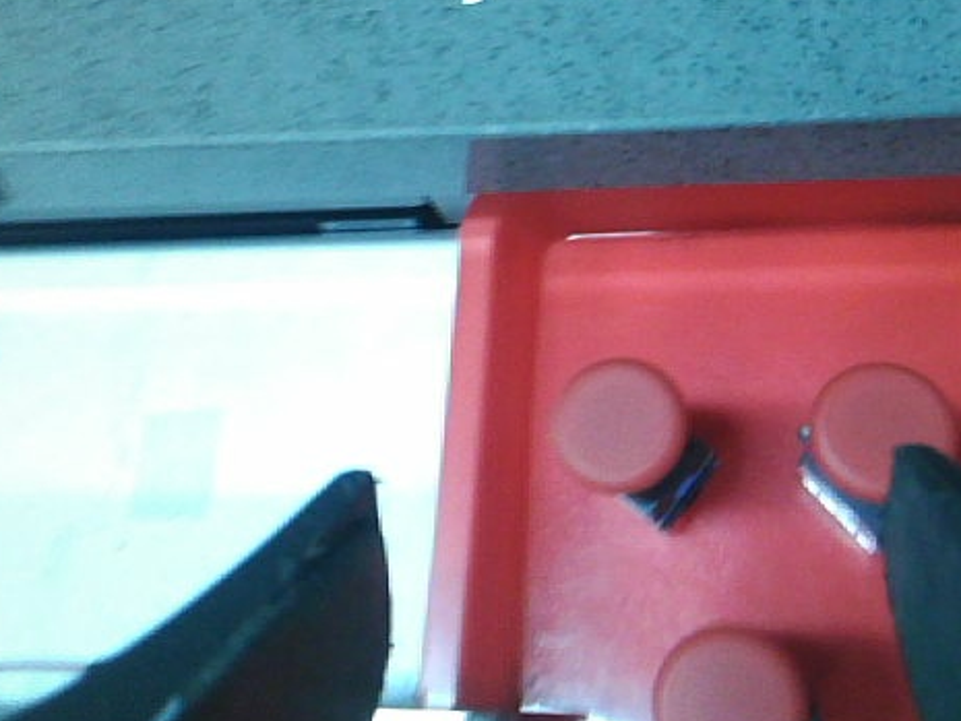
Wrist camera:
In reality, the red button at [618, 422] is 4 cm wide.
